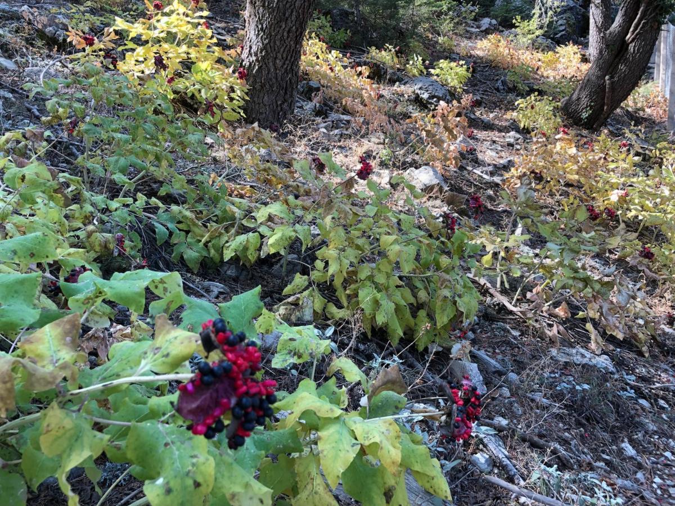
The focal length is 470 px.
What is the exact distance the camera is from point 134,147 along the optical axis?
2.75m

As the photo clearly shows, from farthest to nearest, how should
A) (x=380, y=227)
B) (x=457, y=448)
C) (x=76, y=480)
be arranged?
(x=380, y=227) → (x=457, y=448) → (x=76, y=480)

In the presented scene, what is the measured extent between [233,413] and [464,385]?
3.01ft

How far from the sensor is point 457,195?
3.06 meters

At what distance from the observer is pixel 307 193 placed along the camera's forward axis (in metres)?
2.77

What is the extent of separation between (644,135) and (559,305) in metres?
7.45

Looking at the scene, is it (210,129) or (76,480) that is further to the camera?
(210,129)

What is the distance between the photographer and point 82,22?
218 inches

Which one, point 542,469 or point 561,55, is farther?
point 561,55

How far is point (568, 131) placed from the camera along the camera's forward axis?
21.5ft

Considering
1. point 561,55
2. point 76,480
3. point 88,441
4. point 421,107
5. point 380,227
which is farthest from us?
point 561,55

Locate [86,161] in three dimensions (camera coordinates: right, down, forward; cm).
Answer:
(-140, -51, 262)

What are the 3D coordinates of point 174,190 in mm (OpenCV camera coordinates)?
(-1131, -432, 3266)

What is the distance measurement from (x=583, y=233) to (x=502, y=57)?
9.49 meters

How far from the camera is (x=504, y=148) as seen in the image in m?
7.12

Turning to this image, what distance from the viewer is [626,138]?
8.55 m

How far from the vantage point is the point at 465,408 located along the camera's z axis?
137 centimetres

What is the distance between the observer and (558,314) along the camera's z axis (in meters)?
3.38

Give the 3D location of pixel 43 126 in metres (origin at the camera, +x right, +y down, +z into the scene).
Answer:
(-2.22, -0.95, 3.54)

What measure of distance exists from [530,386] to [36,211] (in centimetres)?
256

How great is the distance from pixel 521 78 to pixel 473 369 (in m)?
9.60

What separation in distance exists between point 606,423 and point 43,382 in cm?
278

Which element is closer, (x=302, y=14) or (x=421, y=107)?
(x=302, y=14)
